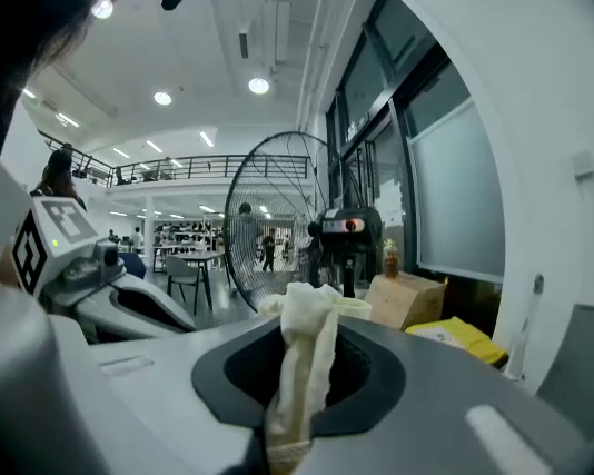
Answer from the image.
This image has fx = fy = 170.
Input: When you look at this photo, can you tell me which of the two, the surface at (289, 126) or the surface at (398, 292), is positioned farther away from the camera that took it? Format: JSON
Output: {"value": "surface at (289, 126)"}
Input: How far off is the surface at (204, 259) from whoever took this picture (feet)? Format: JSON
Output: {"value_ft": 7.1}
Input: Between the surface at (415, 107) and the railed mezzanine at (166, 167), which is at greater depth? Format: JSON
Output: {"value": "railed mezzanine at (166, 167)"}
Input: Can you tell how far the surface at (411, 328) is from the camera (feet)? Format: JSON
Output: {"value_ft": 2.3}
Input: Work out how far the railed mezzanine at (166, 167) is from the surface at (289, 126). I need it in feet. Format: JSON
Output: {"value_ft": 14.2}
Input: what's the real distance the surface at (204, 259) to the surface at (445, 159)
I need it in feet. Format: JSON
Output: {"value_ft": 9.4}
